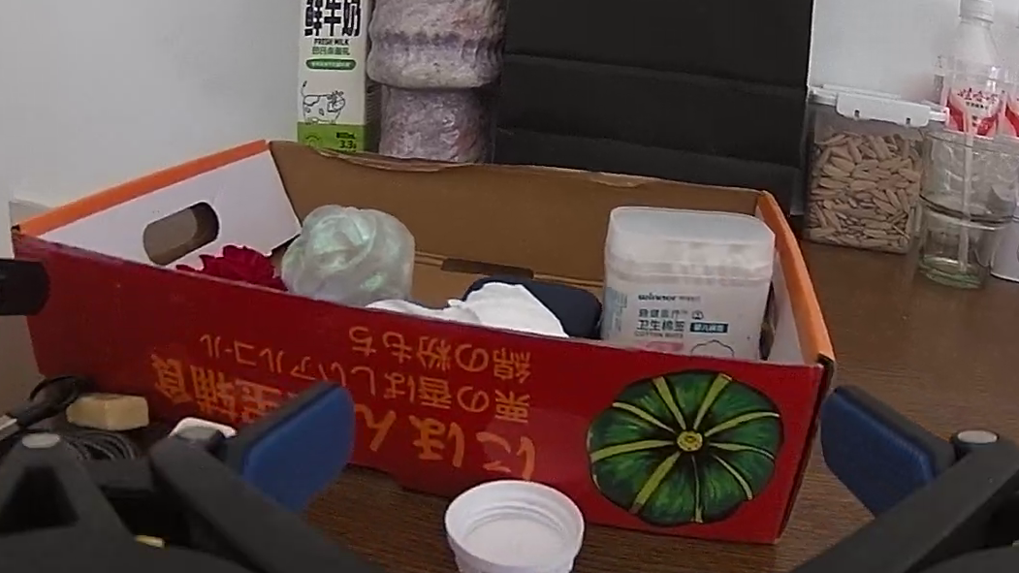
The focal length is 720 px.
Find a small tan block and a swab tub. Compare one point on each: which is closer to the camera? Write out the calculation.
Small tan block: pixel (114, 409), depth: about 22.6 cm
Swab tub: pixel (686, 281), depth: about 27.3 cm
Compare the depths: 22.6 < 27.3
Closer to the camera: small tan block
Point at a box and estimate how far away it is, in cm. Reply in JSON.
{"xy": [434, 402], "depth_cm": 21.8}
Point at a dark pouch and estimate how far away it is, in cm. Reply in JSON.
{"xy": [580, 307], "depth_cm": 34.0}
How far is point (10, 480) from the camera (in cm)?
6.2
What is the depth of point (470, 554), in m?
0.183
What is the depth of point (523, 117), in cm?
60.3
